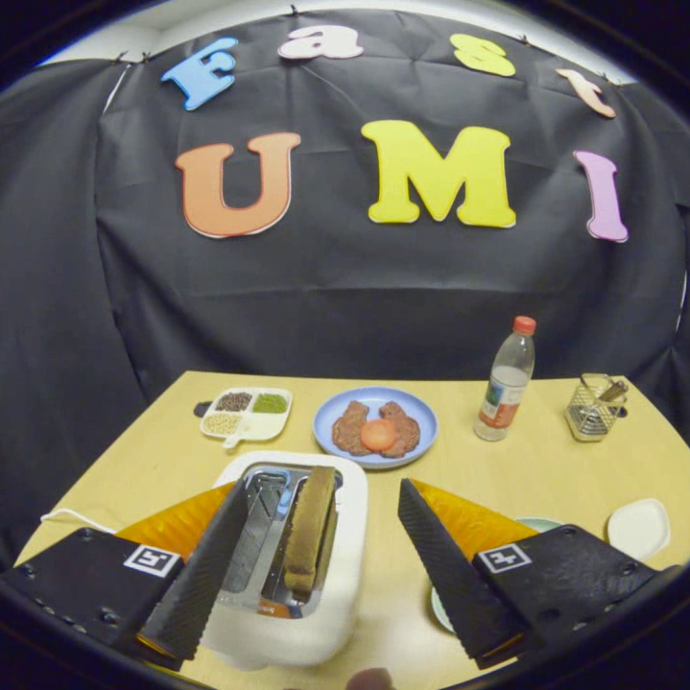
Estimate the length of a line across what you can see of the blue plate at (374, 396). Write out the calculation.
Actual size ≈ 21.2 cm
Opposite edges: (313, 428), (437, 428)
Size in pixels = 437 - 313 = 124 px
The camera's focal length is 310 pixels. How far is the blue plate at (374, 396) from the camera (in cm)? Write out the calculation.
Depth = focal length · actual size / size in pixels = 310 · 21.2 / 124 = 53.0 cm
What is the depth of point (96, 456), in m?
0.652
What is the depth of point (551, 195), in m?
0.519
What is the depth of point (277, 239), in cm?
68.4
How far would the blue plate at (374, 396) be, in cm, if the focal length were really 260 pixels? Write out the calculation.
Depth = focal length · actual size / size in pixels = 260 · 21.2 / 124 = 44.5 cm
